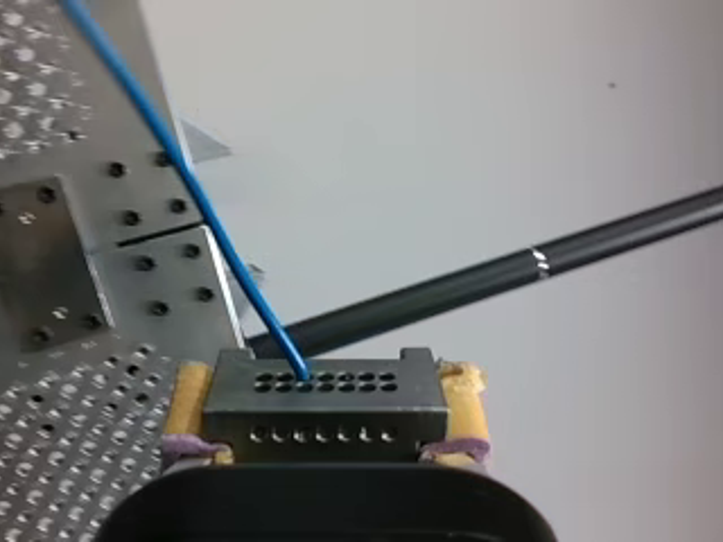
Q: Which is nearer to the camera, would you say: the surface at <554, 310> or the surface at <254, 339>?
A: the surface at <254, 339>
Q: For this image, is the surface at <382, 93> less than 300 cm away from the camera?
A: yes
Q: Please identify which of the surface at <10, 48> and the surface at <355, 317> is nearest the camera.
A: the surface at <10, 48>
Q: how far the surface at <290, 77> from the surface at <554, 310>
Report lengths in cm.
A: 67.3 cm
Q: I want to know how far the surface at <658, 181> is from the camera. Report lengths in cm.
A: 140.5 cm
Q: Camera-to-surface at <290, 77> range (cm)?
A: 110.8 cm
